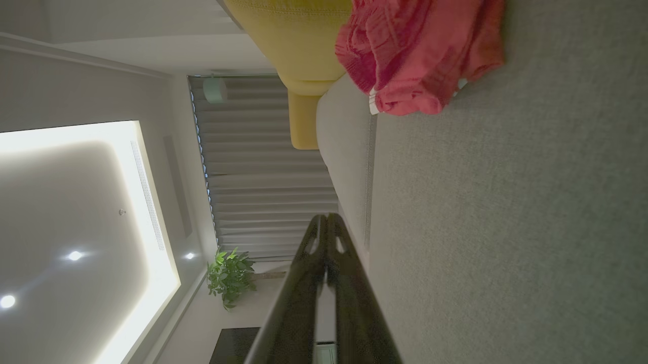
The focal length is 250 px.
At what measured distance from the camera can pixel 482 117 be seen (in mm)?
154

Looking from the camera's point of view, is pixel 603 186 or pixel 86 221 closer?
pixel 603 186

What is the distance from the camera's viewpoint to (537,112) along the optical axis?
0.119 m

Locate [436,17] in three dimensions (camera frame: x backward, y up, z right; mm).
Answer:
(-141, 107, 65)

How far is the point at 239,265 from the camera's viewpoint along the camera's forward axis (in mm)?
3489

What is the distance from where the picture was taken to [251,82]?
345.9 centimetres

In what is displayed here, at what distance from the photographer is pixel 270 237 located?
168.22 inches

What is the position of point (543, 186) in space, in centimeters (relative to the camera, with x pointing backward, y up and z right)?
(-11.9, 0.8, 10.7)

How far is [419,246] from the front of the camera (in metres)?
0.239

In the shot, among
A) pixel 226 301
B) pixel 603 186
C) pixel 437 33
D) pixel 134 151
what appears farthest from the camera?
pixel 226 301

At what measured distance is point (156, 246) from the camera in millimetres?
3124

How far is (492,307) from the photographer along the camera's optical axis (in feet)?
0.505

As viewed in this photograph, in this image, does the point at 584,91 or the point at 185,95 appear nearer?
the point at 584,91

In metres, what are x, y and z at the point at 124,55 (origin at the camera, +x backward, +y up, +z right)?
(-2.060, 1.259, -1.719)

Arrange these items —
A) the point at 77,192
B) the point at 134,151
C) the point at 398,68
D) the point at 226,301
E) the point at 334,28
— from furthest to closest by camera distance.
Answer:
1. the point at 226,301
2. the point at 134,151
3. the point at 77,192
4. the point at 334,28
5. the point at 398,68

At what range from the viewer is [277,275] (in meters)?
3.710

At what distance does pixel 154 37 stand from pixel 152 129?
1794 mm

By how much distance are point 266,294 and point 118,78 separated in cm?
310.3

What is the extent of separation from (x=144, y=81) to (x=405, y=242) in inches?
147.43

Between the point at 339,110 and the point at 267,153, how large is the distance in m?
3.081

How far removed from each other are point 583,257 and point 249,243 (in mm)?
4474

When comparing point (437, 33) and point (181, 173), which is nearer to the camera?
point (437, 33)

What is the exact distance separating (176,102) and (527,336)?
426.3cm
